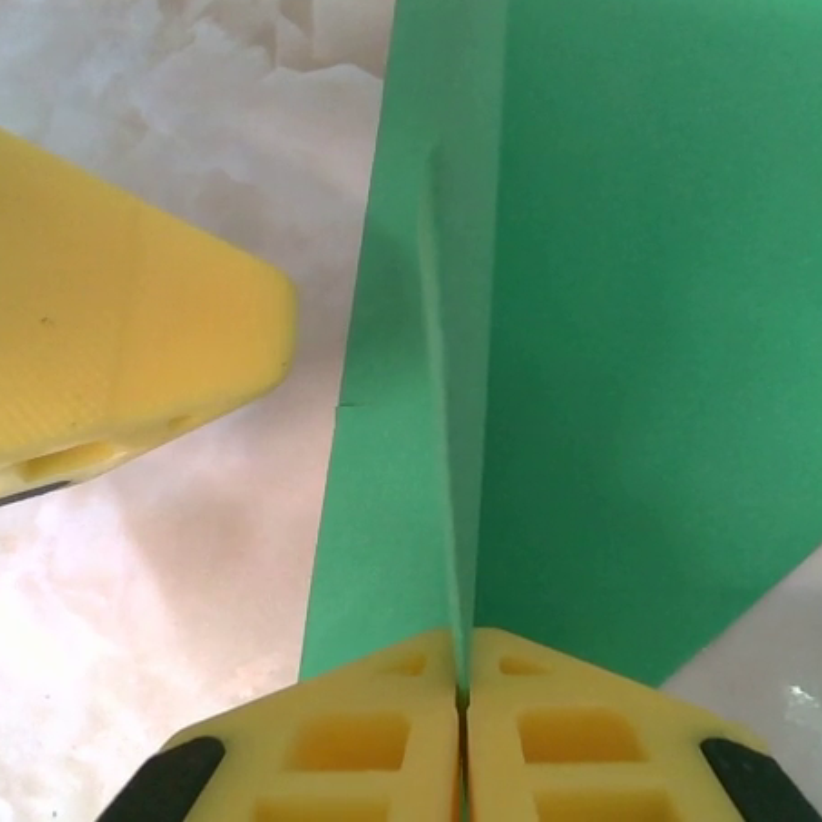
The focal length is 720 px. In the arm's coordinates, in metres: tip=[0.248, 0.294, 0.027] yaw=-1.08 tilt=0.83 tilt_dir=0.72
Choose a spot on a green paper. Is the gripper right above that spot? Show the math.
Green paper: pixel (706, 309)
Where the gripper would land: (496, 662)
Offset right in the picture ≈ 0.037 m
Offset up in the picture ≈ 0.055 m
Picture right, in the arm's axes = (cos(yaw), sin(yaw)) = (cos(-1.08), sin(-1.08)) = (0.471, -0.882)
Picture up, in the arm's axes = (-sin(yaw), cos(yaw)) = (0.882, 0.471)
Move = offset right * picture right + offset up * picture up = 0.037 * (0.471, -0.882) + 0.055 * (0.882, 0.471) = (0.066, -0.007) m
New position = tip + move = (0.248, 0.294) + (0.066, -0.007) = (0.314, 0.287) m
Length of the move = sqrt(0.066^2 + (-0.007)^2) = 0.066 m
Lined up (within 0.02 m)? 0.066 >= 0.02, so no
